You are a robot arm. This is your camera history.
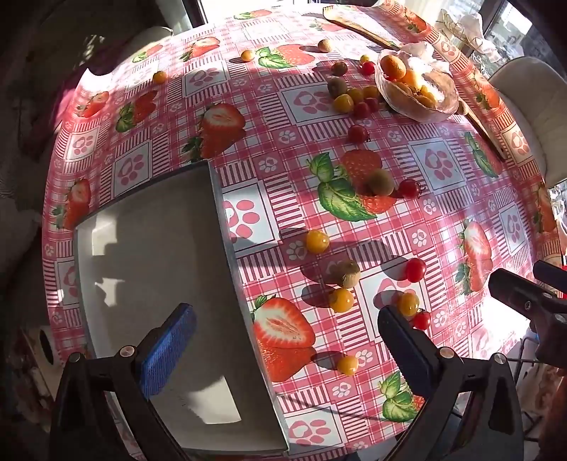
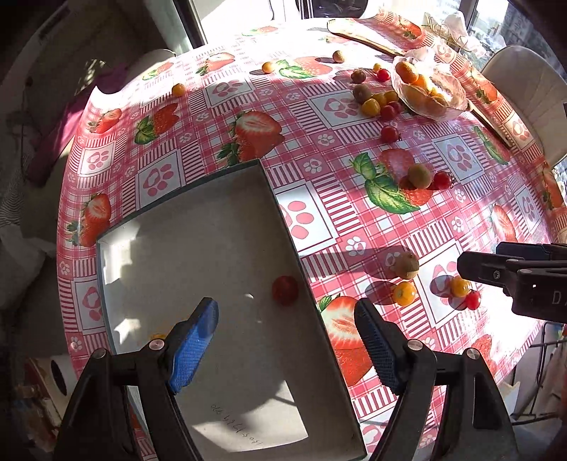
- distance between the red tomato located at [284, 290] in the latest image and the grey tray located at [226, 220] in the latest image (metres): 0.09
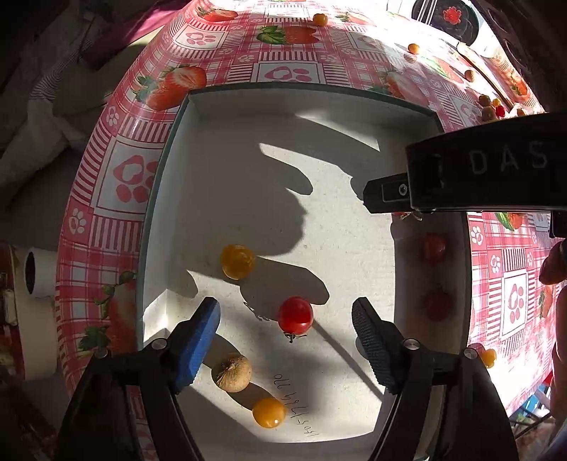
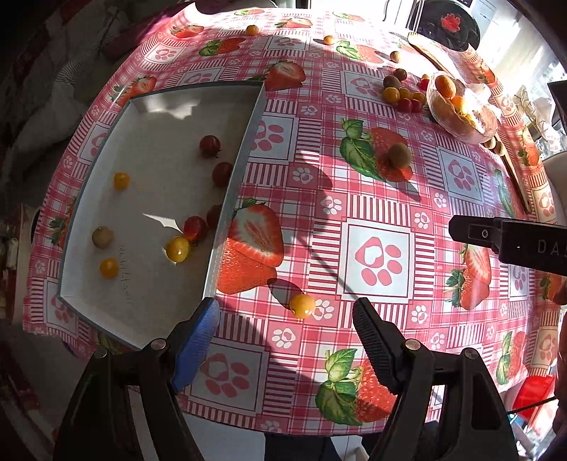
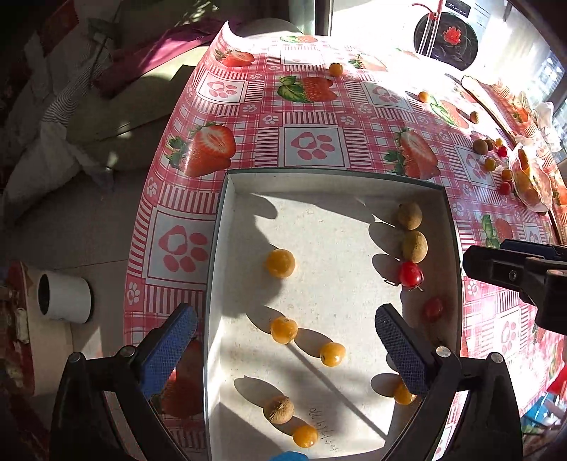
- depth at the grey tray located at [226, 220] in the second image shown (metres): 0.21
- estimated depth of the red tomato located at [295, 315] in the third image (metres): 0.12
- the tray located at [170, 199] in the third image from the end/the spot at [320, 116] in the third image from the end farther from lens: spot at [320, 116] in the third image from the end
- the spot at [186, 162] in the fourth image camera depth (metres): 0.21
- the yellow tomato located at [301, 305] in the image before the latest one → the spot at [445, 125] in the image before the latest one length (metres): 0.30
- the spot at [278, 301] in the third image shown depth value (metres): 0.14
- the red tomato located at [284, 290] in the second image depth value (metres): 0.17
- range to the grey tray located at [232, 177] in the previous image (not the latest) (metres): 0.17
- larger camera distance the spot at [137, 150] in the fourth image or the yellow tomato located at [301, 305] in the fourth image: spot at [137, 150] in the fourth image
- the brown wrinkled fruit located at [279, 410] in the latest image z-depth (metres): 0.13
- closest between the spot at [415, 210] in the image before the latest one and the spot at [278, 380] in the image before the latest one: spot at [278, 380] in the image before the latest one
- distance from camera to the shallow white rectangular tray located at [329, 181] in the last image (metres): 0.19
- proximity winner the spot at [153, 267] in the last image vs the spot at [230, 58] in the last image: spot at [153, 267] in the last image
